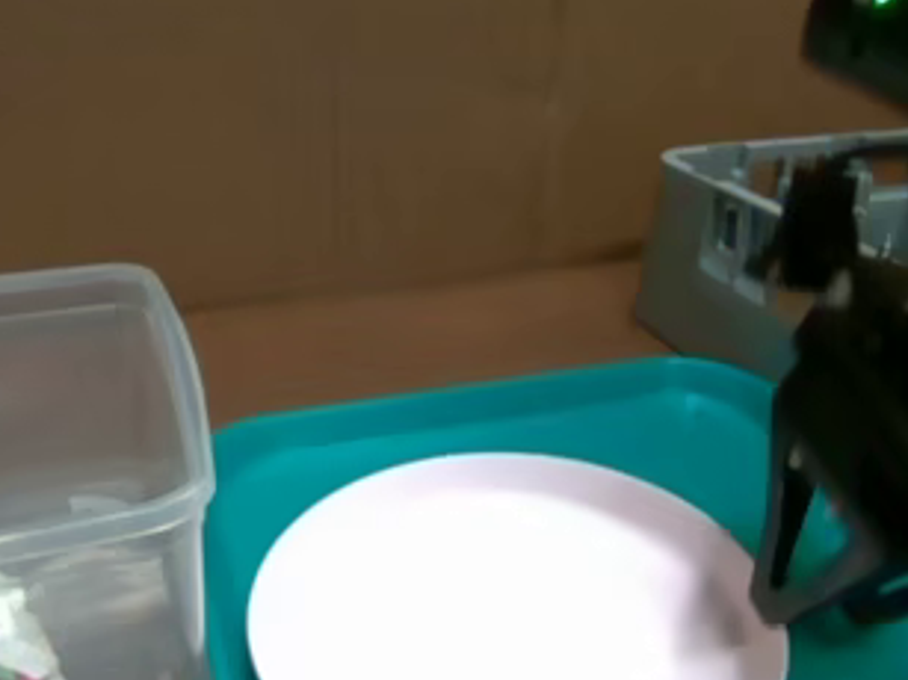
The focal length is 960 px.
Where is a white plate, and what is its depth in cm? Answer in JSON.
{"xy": [522, 663], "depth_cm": 33.8}
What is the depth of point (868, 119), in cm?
72.1
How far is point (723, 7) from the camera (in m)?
0.64
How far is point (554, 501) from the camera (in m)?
0.41
